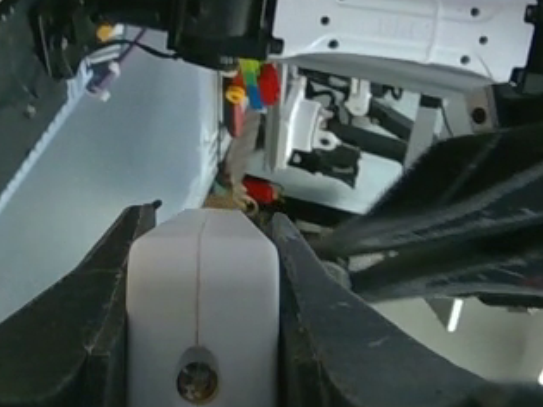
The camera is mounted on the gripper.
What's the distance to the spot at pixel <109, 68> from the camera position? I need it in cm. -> 64.5 cm.
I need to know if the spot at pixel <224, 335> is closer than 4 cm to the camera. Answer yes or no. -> No.
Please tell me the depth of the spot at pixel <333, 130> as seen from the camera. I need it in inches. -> 65.5 in.
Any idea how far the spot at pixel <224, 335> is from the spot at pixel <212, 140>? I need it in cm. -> 105.1 cm.
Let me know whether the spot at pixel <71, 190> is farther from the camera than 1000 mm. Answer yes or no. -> No.
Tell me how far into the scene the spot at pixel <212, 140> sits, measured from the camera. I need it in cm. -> 113.6 cm.
